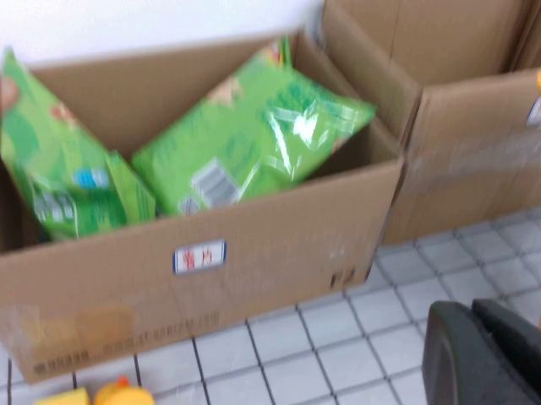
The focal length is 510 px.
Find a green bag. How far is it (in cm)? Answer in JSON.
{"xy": [81, 190], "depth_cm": 33.8}
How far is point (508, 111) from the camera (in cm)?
42.1
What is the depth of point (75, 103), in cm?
46.5
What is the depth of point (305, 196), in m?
0.358
